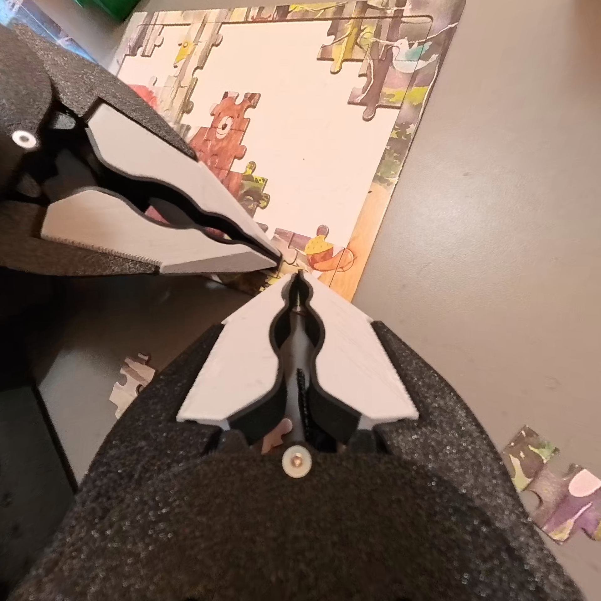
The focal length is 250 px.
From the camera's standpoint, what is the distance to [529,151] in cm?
13.0

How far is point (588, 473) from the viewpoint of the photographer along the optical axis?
10.5 cm

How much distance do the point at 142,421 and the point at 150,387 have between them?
0.010m

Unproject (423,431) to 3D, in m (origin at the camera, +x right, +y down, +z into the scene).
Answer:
(0.030, 0.031, 0.061)

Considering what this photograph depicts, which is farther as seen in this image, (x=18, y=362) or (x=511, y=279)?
(x=18, y=362)

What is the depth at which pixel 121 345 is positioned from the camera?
0.189m

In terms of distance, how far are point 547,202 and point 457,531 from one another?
154 mm

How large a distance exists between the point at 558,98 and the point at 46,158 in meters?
0.242

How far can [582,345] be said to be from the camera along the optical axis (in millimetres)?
112

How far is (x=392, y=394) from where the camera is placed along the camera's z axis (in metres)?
0.069

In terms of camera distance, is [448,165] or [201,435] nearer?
[201,435]

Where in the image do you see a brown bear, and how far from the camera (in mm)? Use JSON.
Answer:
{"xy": [227, 130], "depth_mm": 191}

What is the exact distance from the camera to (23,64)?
0.298 ft

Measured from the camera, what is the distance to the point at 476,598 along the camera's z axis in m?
0.036

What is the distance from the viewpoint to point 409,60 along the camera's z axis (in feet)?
0.518

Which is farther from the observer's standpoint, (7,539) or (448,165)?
(7,539)

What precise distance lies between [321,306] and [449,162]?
0.380 ft

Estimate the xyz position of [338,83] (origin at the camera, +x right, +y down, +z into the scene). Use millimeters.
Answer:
(26, -147, 170)
